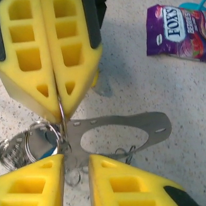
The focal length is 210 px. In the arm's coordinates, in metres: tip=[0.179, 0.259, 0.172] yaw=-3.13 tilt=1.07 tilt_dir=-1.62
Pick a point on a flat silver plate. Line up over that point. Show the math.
Flat silver plate: pixel (125, 128)
Where the gripper would land: (62, 203)
Gap right in the image ≈ 0.084 m
Gap up in the image ≈ 0.090 m
Image right, in the arm's axes = (cos(yaw), sin(yaw)) = (cos(-3.13), sin(-3.13)) = (-1.000, -0.012)
Image up, in the arm's axes = (-sin(yaw), cos(yaw)) = (0.012, -1.000)
Move = gap right × image right + gap up × image up = 0.084 × (-1.000, -0.012) + 0.090 × (0.012, -1.000) = (-0.083, -0.091) m
Goal = tip + move = (0.179, 0.259) + (-0.083, -0.091) = (0.096, 0.168) m
Distance to move = √((-0.083)² + (-0.091)²) = 0.123 m
Lined up before the move (within 0.02 m)? 0.123 ≥ 0.02, so no
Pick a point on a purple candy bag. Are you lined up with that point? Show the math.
Purple candy bag: pixel (194, 33)
Where the gripper would land: (62, 203)
Gap right in the image ≈ 0.221 m
Gap up in the image ≈ 0.254 m
Image right, in the arm's axes = (cos(yaw), sin(yaw)) = (cos(-3.13), sin(-3.13)) = (-1.000, -0.012)
Image up, in the arm's axes = (-sin(yaw), cos(yaw)) = (0.012, -1.000)
Move = gap right × image right + gap up × image up = 0.221 × (-1.000, -0.012) + 0.254 × (0.012, -1.000) = (-0.218, -0.257) m
Goal = tip + move = (0.179, 0.259) + (-0.218, -0.257) = (-0.039, 0.002) m
Distance to move = √((-0.218)² + (-0.257)²) = 0.337 m
Lined up (within 0.02 m)? 0.337 ≥ 0.02, so no
